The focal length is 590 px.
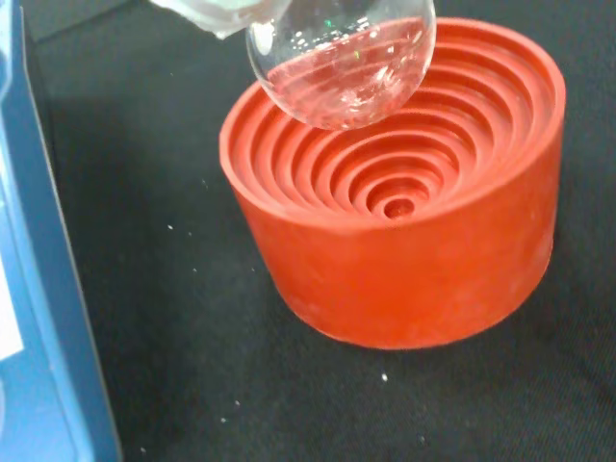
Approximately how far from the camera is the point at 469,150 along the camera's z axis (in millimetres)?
179

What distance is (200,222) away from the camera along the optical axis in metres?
0.23

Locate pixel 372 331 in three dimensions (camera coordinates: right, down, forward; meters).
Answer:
(0.017, 0.028, 0.163)

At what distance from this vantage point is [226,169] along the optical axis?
0.16 metres

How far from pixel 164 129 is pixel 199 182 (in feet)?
0.17

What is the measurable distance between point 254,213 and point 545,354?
8.4cm

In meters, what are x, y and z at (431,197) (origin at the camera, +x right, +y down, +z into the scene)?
(0.039, -0.011, 0.189)

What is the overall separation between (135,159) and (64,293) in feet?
0.38

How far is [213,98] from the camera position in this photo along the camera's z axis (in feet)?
0.95

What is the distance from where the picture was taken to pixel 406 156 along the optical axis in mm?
193

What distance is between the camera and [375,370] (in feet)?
0.54

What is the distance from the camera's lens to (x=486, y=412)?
0.15 meters

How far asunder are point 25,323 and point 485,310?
0.12m

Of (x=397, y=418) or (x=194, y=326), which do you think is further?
(x=194, y=326)

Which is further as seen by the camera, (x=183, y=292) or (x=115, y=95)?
(x=115, y=95)

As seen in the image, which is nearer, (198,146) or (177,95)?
(198,146)

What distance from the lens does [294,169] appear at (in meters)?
0.18
